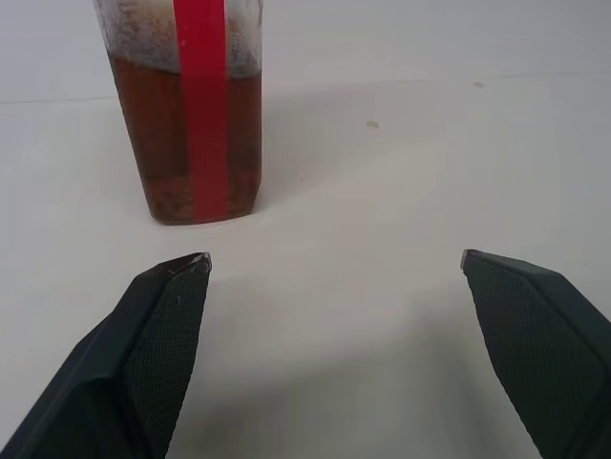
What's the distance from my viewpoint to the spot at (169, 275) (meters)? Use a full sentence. The spot at (169, 275) sits 0.077 m from the camera.
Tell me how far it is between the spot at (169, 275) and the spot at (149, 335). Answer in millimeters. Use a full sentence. Going straight from the spot at (169, 275) to the spot at (149, 335) covers 15 mm.
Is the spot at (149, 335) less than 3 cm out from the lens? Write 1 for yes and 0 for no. 0
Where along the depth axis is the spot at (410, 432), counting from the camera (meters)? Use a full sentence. The camera sees the spot at (410, 432) at a depth of 0.094 m.
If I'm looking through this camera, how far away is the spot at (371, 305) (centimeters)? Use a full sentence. From the lens, the spot at (371, 305) is about 12.0 cm away.
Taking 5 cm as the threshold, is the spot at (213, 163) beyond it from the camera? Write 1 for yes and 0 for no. 1
